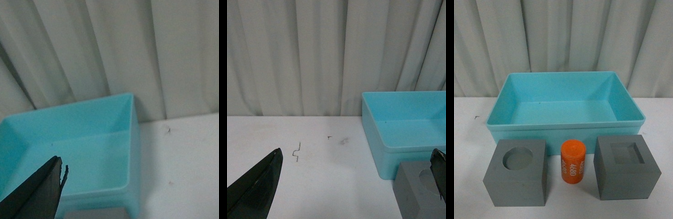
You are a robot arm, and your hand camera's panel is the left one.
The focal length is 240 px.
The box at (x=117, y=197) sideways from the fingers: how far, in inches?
1.0 inches to the left

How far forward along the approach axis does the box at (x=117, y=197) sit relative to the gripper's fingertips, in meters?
~0.157 meters

